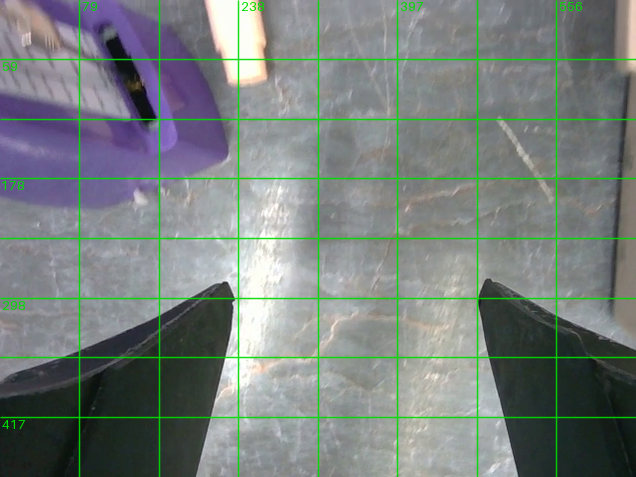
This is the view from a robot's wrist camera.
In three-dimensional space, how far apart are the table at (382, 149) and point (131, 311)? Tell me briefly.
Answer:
Roughly 20.5 centimetres.
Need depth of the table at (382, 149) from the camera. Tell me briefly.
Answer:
That's 28.8 centimetres.
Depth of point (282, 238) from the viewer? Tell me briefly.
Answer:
That's 29.9 centimetres.
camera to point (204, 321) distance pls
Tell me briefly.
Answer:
12.4 centimetres, roughly.
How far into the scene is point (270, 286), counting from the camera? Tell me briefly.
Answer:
Looks like 30.3 centimetres.
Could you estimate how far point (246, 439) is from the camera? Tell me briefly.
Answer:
Point (246, 439) sits about 31.8 centimetres away.
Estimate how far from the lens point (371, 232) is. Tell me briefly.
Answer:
Point (371, 232) sits about 29.5 centimetres away.
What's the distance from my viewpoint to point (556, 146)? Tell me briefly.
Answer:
The depth is 28.0 centimetres.
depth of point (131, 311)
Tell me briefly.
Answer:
Maybe 31.1 centimetres.
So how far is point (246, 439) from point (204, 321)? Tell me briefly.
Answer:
Around 23.1 centimetres, point to point.
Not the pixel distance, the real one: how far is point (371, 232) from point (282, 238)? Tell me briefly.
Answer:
6.1 centimetres
